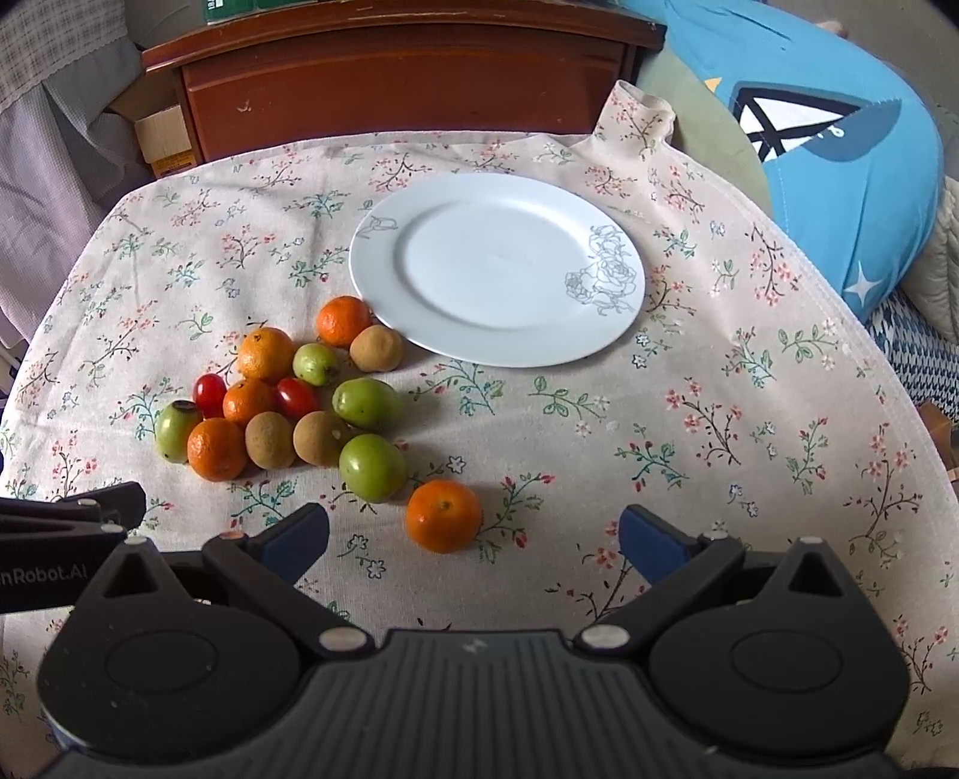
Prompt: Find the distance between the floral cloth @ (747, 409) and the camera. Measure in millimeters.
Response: Approximately 247 mm.

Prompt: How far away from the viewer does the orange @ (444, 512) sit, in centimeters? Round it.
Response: The camera is 18 cm from the orange @ (444, 512).

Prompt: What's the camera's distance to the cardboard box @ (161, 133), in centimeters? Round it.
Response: Roughly 40 cm.

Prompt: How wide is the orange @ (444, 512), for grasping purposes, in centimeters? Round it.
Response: It's about 3 cm across.

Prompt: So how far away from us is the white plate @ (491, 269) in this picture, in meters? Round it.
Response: The white plate @ (491, 269) sits about 0.30 m away.

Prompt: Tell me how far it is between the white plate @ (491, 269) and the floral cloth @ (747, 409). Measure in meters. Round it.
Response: Around 0.20 m, point to point.

